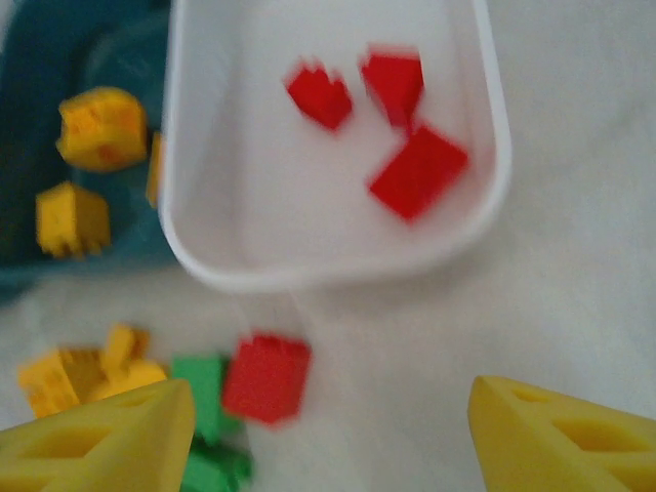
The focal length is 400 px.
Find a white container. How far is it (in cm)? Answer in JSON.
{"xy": [328, 269], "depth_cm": 16.7}
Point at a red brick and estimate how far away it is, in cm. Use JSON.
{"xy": [267, 377], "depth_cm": 20.2}
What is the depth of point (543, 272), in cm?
19.9
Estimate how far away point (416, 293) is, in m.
0.218
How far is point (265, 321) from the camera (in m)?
0.244
